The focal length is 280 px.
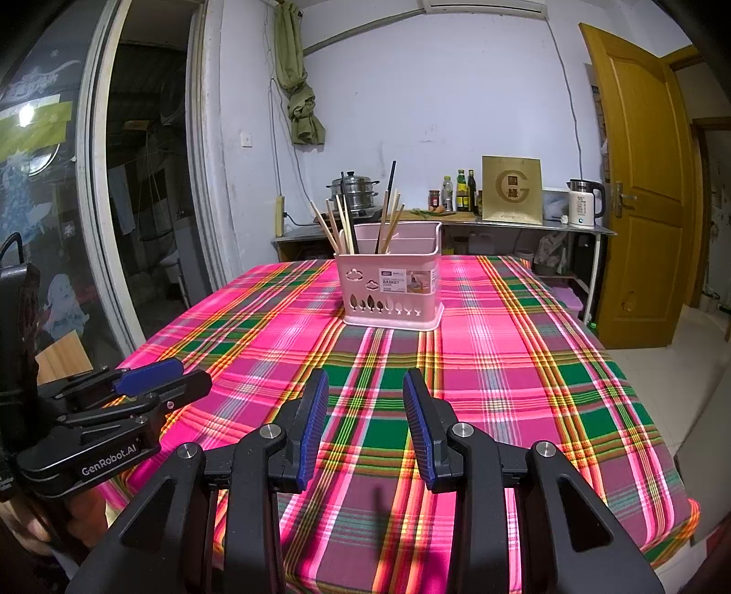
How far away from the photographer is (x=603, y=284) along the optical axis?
3.567 ft

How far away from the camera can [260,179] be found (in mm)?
1331

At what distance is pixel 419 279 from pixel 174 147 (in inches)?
119.80

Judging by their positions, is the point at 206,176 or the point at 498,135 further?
the point at 498,135

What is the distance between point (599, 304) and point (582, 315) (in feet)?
0.429

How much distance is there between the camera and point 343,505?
16.8 cm

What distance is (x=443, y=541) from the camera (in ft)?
0.429

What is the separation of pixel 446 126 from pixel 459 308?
58.13 inches

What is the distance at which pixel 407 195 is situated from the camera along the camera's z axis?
1643 millimetres

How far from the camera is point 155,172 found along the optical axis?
212.2 cm

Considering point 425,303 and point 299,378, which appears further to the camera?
point 425,303

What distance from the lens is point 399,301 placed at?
0.387 metres

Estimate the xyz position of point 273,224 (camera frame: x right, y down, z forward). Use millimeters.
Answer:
(-506, -462, 1482)

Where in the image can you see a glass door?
[55,205]

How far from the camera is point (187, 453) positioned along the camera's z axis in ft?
0.204

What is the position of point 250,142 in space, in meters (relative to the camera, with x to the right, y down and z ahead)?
(-0.599, -0.871, 1.218)

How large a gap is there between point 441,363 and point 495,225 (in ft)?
3.412

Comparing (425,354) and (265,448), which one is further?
(425,354)
